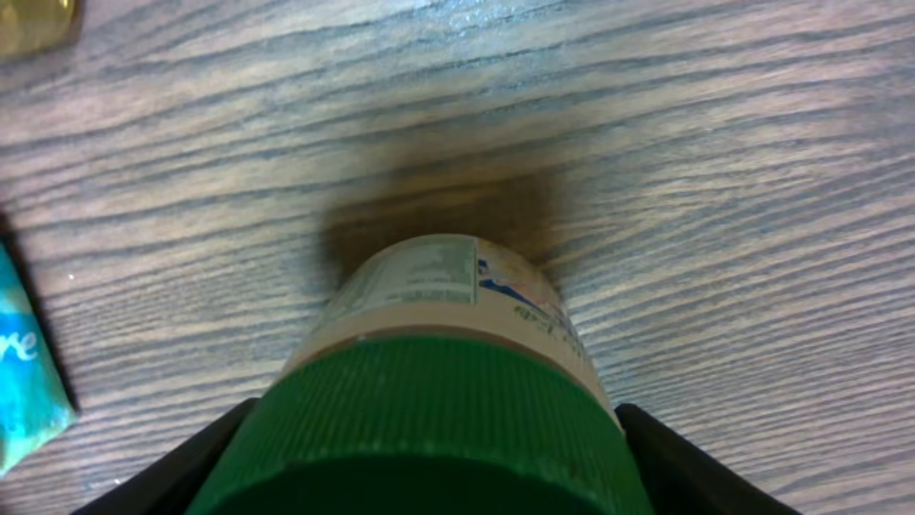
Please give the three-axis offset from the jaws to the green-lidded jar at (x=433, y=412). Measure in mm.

left: 2 mm, then up: 29 mm, then back: 28 mm

